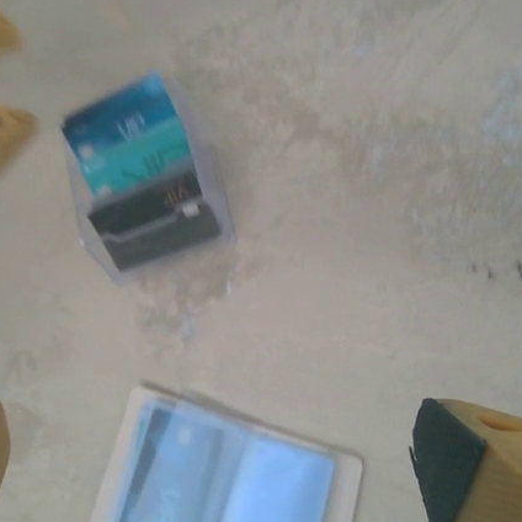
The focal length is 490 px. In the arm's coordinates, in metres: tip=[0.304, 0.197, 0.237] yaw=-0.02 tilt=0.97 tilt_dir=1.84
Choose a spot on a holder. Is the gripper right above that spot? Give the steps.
Holder: at (224, 490)
Going straight down, the gripper lands at: (363, 459)
Gap right in the picture ≈ -0.085 m
Gap up in the picture ≈ -0.017 m
Picture right, in the arm's axes = (cos(yaw), sin(yaw)) = (cos(-0.02), sin(-0.02)) = (1.000, -0.020)
Picture up, in the arm's axes = (-sin(yaw), cos(yaw)) = (0.020, 1.000)
Move = gap right * picture right + gap up * picture up = -0.085 * (1.000, -0.020) + (-0.017) * (0.020, 1.000) = (-0.085, -0.015) m
Goal = tip + move = (0.304, 0.197) + (-0.085, -0.015) = (0.219, 0.182) m
Distance to move = sqrt((-0.085)^2 + (-0.015)^2) = 0.086 m
Lined up (within 0.02 m)? 0.086 >= 0.02, so no
